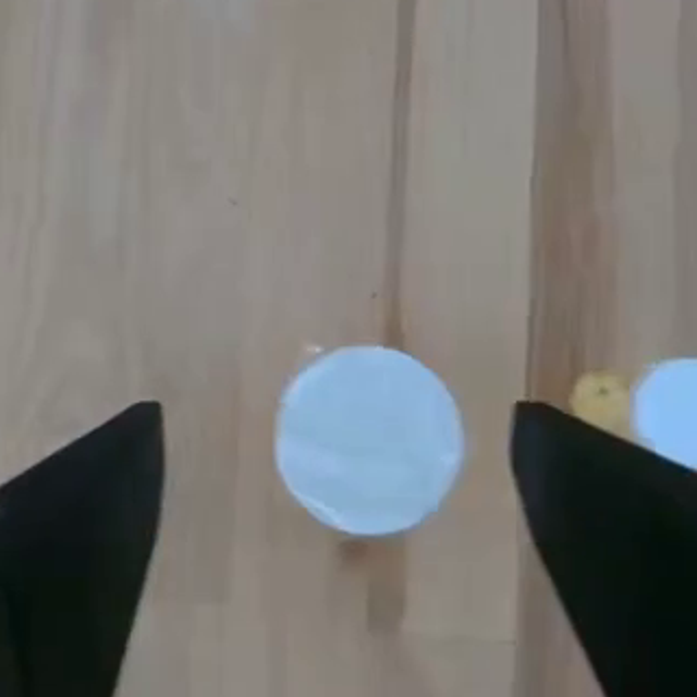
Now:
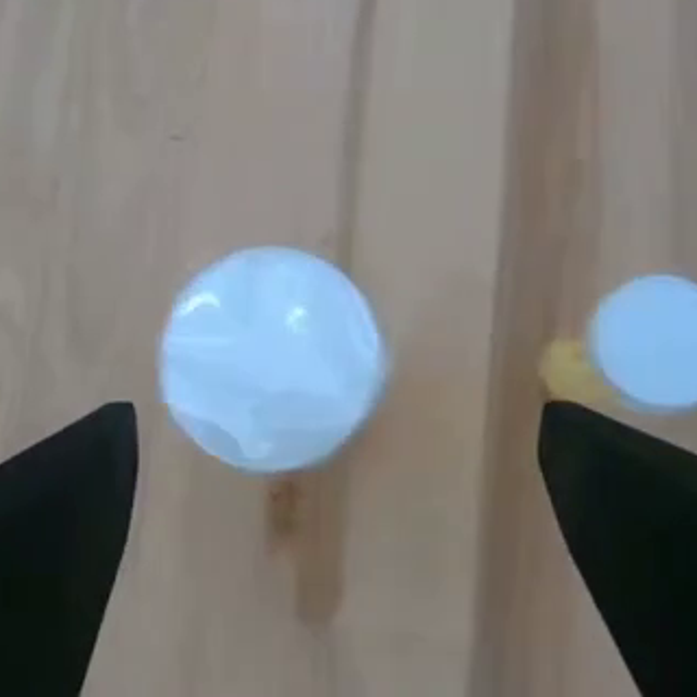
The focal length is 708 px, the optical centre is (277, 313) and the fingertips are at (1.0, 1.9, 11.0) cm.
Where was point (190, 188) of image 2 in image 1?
[246, 254]
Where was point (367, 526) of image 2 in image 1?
[425, 548]
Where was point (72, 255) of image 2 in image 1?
[142, 314]
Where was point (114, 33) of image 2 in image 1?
[166, 109]
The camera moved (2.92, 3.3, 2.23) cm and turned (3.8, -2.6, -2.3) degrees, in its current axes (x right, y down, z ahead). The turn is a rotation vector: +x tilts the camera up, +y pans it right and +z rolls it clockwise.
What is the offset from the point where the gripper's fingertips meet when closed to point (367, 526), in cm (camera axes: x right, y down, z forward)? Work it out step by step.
Match in image 1: (425, 548)
Lens distortion: small
Corrected for the turn = (425, 548) rotated by (-3.8, 2.6, 2.3) degrees = (452, 611)
Parallax in x = 452 − 367 = 85 px
Pixels from centre = 452 − 277 = 175 px
Depth = (focal length × move right − pixels from centre × move ahead) / parallax = (708 × 2.92 − 175 × 2.23) / 85 = (2067.36 − 390.25) / 85 = 1677.11 / 85 = 19.7 cm
Right of the camera = (x − centre x) × depth / focal length = (367 − 277) × 19.7 / 708 = 2.5 cm
Down from the camera = (y − centre y) × depth / focal length = (526 − 313) × 19.7 / 708 = 5.9 cm
Offset = (right, down, depth) − fingertips = (2.5, 5.9, 19.7) − (1.0, 1.9, 11.0) = (1.5, 4.0, 8.7) cm
Between the fingers? no
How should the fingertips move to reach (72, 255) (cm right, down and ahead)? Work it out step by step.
Match in image 1: (142, 314)
Lens distortion: small
Corrected for the turn = (142, 314) rotated by (-3.8, 2.6, 2.3) degrees = (174, 356)
Parallax in x = 174 − 72 = 102 px
Pixels from centre = 174 − 277 = -103 px
Depth = (focal length × move right − pixels from centre × move ahead) / parallax = (708 × 2.92 − (-103) × 2.23) / 102 = (2067.36 − (-229.69)) / 102 = 2297.05 / 102 = 22.5 cm
Right of the camera = (x − centre x) × depth / focal length = (72 − 277) × 22.5 / 708 = -6.5 cm
Down from the camera = (y − centre y) × depth / focal length = (255 − 313) × 22.5 / 708 = -1.8 cm
Offset = (right, down, depth) − fingertips = (-6.5, -1.8, 22.5) − (1.0, 1.9, 11.0) = (-7.5, -3.7, 11.5) cm
Between the fingers? no
